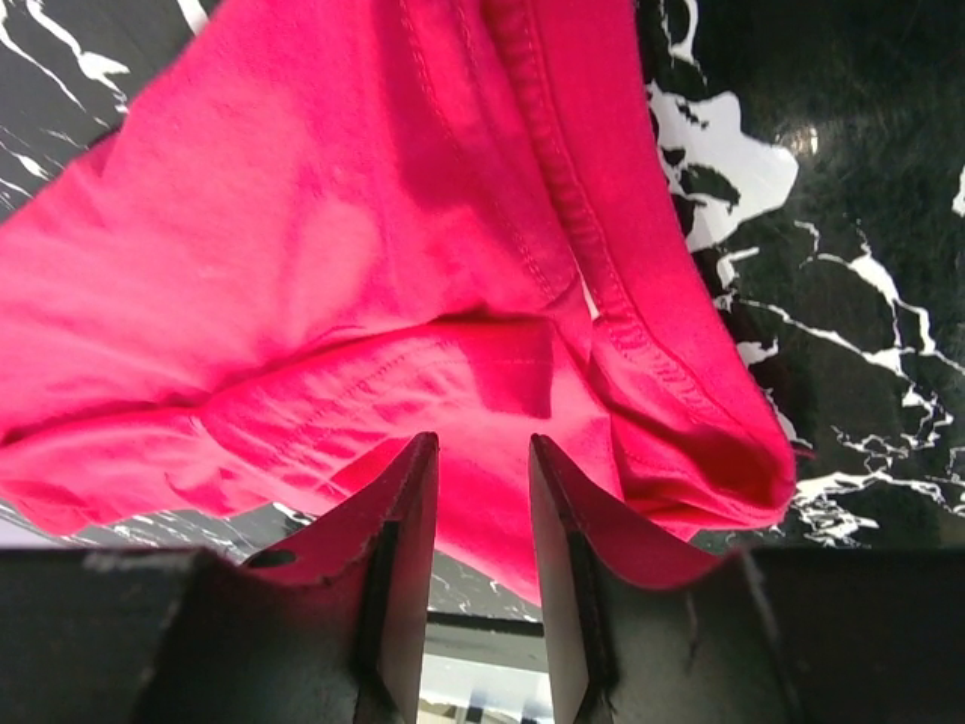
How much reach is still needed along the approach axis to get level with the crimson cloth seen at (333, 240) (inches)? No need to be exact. 2 in.
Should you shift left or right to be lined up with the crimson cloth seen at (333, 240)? Left.
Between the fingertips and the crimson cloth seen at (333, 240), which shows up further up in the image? The crimson cloth seen at (333, 240).
